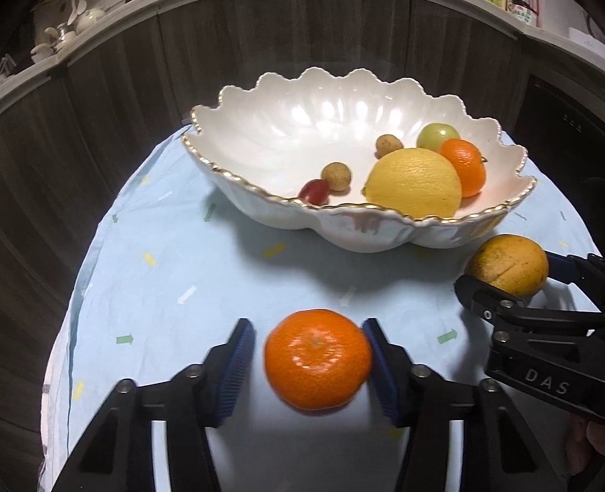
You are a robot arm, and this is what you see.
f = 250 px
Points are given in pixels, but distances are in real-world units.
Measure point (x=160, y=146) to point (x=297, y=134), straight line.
7.2 inches

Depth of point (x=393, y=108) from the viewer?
10.1 inches

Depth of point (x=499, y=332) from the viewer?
2.8 inches

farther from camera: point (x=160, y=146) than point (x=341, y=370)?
yes

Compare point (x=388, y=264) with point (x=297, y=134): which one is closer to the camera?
point (x=388, y=264)

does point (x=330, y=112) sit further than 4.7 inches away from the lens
yes

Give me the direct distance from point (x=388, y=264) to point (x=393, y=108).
8.6 inches

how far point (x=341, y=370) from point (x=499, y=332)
2.7 inches

